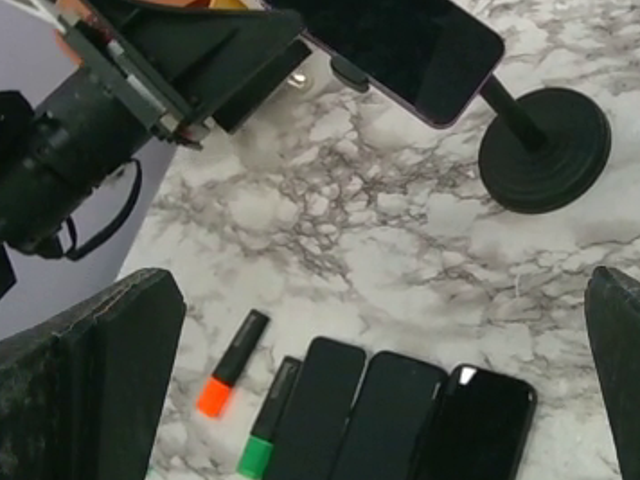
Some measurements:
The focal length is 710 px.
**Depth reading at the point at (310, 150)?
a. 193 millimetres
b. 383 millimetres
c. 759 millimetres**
c.

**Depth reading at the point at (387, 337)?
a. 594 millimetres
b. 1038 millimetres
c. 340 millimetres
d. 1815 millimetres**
a.

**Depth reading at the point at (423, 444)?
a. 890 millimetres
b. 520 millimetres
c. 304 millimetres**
b.

